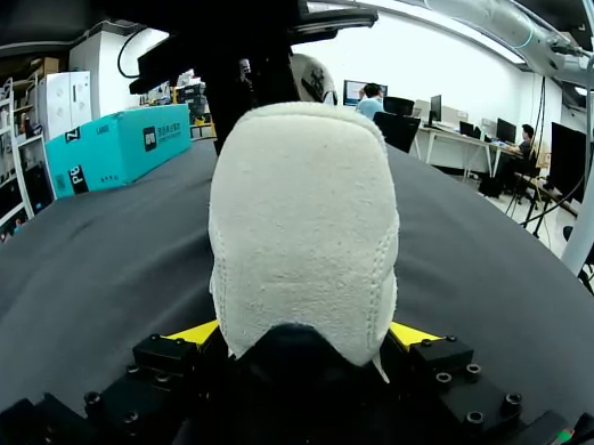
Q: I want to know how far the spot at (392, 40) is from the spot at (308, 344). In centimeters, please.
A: About 380.9 cm.
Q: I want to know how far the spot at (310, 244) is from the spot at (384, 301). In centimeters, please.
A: About 3.0 cm.
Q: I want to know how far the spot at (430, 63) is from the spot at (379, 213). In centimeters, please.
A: About 399.7 cm.
